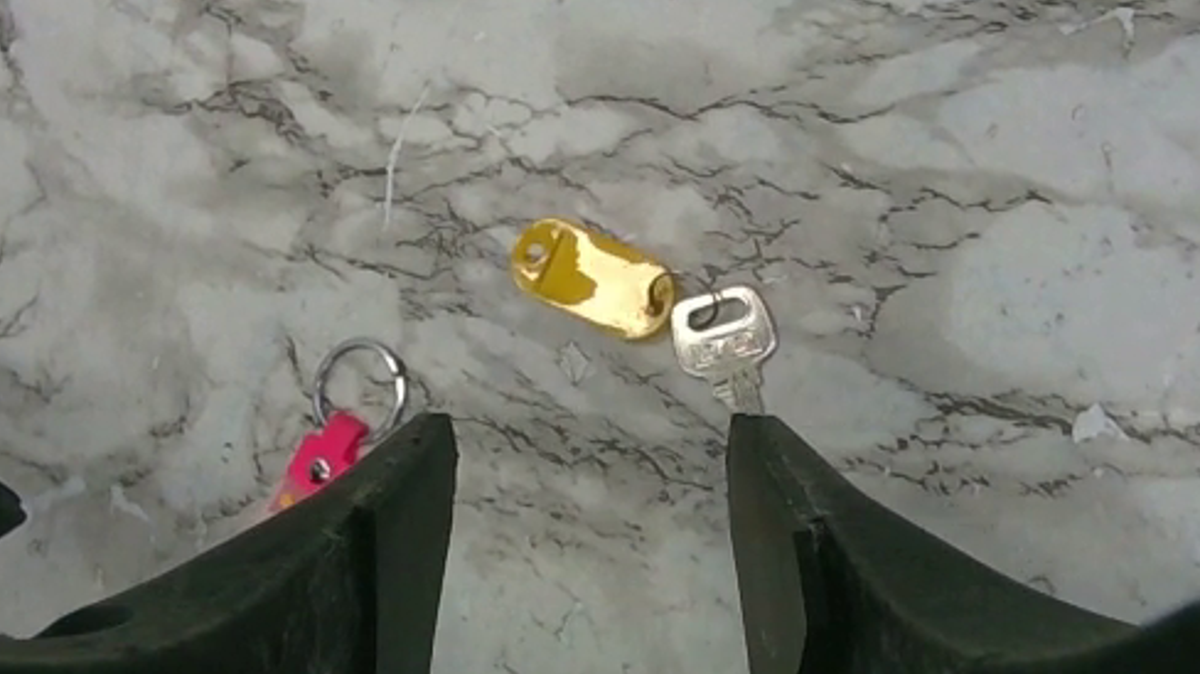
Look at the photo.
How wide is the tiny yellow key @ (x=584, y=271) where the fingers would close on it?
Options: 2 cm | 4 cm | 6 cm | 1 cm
2 cm
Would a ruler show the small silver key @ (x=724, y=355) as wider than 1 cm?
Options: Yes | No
Yes
